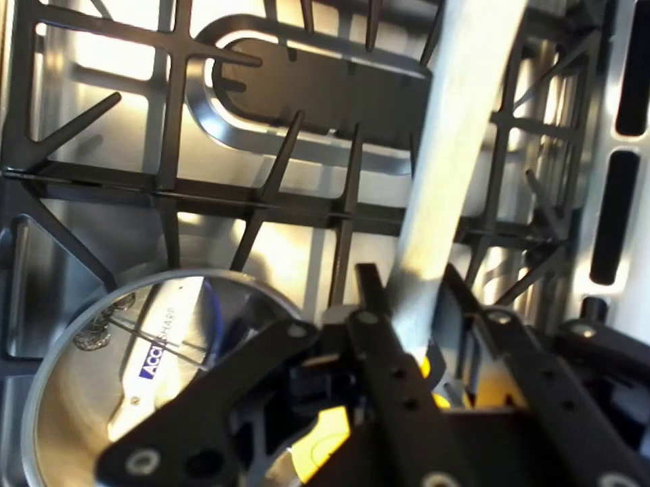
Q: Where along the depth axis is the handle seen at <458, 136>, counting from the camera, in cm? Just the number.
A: 12.8
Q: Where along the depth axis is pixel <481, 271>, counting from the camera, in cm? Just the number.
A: 55.8
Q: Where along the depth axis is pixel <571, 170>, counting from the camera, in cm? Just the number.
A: 53.2
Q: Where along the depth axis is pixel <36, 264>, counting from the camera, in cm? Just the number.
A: 34.9
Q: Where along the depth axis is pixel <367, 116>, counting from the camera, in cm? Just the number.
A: 47.2
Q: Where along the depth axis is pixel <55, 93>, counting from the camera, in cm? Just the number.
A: 36.3
